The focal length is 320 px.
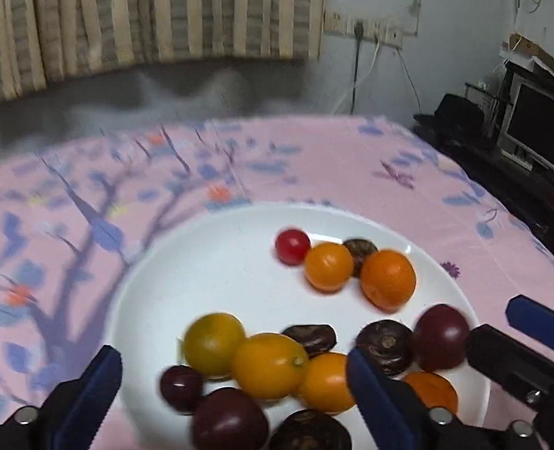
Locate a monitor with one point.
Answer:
(552, 141)

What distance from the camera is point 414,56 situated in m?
1.066

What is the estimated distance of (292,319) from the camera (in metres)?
0.223

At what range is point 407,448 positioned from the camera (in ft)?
0.197

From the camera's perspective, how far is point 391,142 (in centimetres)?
55.0

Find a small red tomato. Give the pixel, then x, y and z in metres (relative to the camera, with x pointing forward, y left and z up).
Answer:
[292,246], at (0.257, -0.013, -0.017)

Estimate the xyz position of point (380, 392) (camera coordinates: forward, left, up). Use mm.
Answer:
(81, -32, -47)

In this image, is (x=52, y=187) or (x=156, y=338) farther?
(x=52, y=187)

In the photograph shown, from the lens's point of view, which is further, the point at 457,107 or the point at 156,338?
the point at 457,107

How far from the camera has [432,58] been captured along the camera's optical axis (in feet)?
3.554

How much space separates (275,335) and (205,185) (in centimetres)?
24.0

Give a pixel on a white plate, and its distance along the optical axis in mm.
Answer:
(216, 256), 255 mm

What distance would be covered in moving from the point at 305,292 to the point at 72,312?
7.13 inches

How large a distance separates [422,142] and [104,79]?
2.729ft

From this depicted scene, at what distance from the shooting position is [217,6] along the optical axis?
73.3 centimetres

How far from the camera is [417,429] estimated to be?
6.4 centimetres

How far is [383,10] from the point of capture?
0.932 meters

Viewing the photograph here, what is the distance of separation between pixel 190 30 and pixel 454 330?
85.5cm

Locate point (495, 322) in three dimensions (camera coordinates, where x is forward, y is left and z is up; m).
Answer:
(0.234, -0.203, -0.079)
